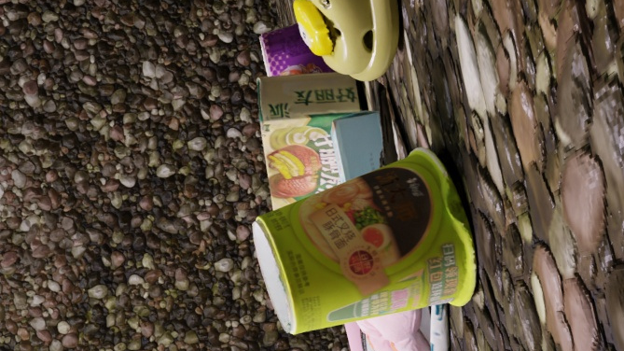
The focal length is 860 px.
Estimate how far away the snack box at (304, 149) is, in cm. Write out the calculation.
Endpoints: (275, 75), (275, 209)
Real size ≈ 16.3 cm
Size in pixels = 209 − 75 = 134 px
Distance = focal length × real size / size in pixels = 860 × 16.3 / 134 = 104.6 cm
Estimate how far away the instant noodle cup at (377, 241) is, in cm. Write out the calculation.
Endpoints: (267, 290), (466, 215)
Real size ≈ 14.1 cm
Size in pixels = √((466 − 267)² + (290 − 215)²) = 213 px
Distance = focal length × real size / size in pixels = 860 × 14.1 / 213 = 56.9 cm
